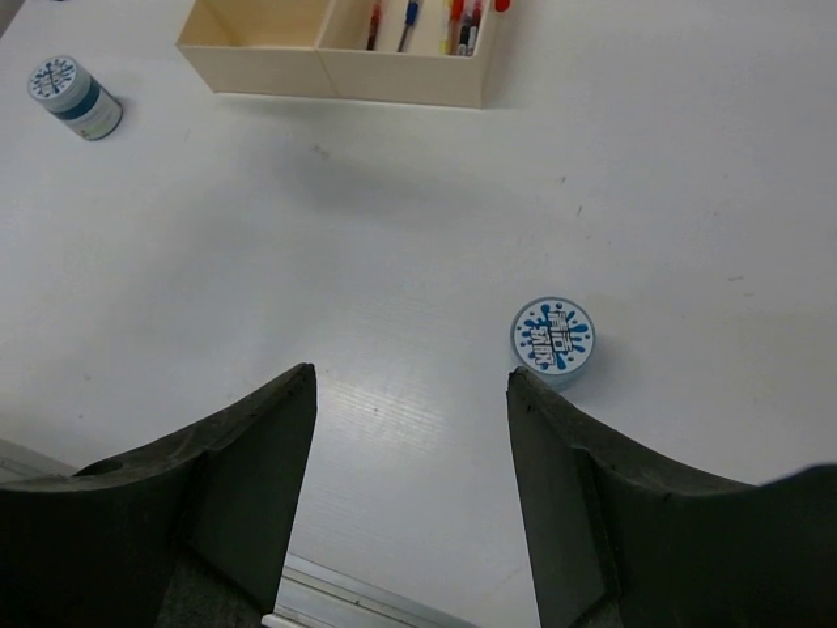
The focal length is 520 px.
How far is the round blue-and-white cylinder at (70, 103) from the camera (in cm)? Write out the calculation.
Physical size: about 6.1 cm
Endpoints: (57, 117), (95, 79)
Size in pixels = sqrt((95 - 57)^2 + (117 - 79)^2) = 54 px
Depth = focal length * physical size / size in pixels = 520 * 6.1 / 54 = 58.7 cm
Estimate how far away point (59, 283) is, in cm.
56.7
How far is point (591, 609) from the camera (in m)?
0.075
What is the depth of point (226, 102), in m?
0.609
